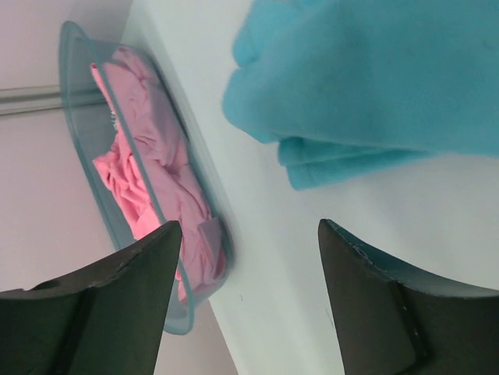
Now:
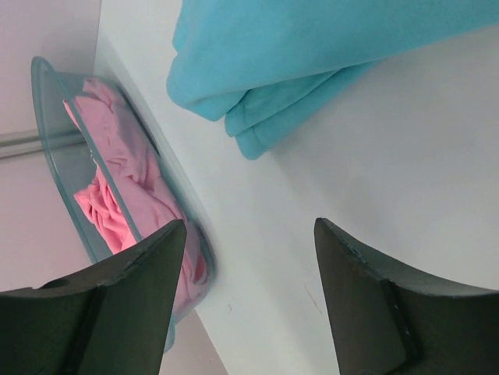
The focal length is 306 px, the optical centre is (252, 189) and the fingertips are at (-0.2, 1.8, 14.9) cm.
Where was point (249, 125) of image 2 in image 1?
[304, 161]
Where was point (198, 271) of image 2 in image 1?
[219, 266]
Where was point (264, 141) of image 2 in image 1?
[317, 179]
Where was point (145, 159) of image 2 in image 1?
[175, 146]
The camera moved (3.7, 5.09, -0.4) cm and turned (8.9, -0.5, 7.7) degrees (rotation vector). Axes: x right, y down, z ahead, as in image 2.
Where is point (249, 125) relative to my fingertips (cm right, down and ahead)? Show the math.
In image 1: (304, 161)
Lens distortion: small
Corrected for the turn = (304, 161) rotated by (-8.9, 0.5, -7.7) degrees = (306, 202)
Parallax in y = 202 - 125 = 77 px
Pixels from centre = 202 - 189 = 13 px
Depth = (focal length · move down - pixels from centre · move ahead) / parallax = (306 · 5.09 - 13 · (-0.4)) / 77 = (1557.54 - (-5.2)) / 77 = 1562.74 / 77 = 20.3 cm
Right of the camera = (x - centre x) · depth / focal length = (249 - 252) · 20.3 / 306 = -0.2 cm
Down from the camera = (y - centre y) · depth / focal length = (125 - 189) · 20.3 / 306 = -4.2 cm
From the fingertips = (right, down, depth) - fingertips = (-0.2, -4.2, 20.3) - (-0.2, 1.8, 14.9) = (0.0, -6.0, 5.4) cm
Between the fingers? no
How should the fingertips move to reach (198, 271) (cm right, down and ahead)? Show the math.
In image 1: (219, 266)
Lens distortion: small
Corrected for the turn = (219, 266) rotated by (-8.9, 0.5, -7.7) degrees = (234, 323)
Parallax in y = 323 - 271 = 52 px
Pixels from centre = 323 - 189 = 134 px
Depth = (focal length · move down - pixels from centre · move ahead) / parallax = (306 · 5.09 - 134 · (-0.4)) / 52 = (1557.54 - (-53.6)) / 52 = 1611.14 / 52 = 31.0 cm
Right of the camera = (x - centre x) · depth / focal length = (198 - 252) · 31.0 / 306 = -5.5 cm
Down from the camera = (y - centre y) · depth / focal length = (271 - 189) · 31.0 / 306 = 8.3 cm
From the fingertips = (right, down, depth) - fingertips = (-5.5, 8.3, 31.0) - (-0.2, 1.8, 14.9) = (-5.3, 6.5, 16.1) cm
Between the fingers? no
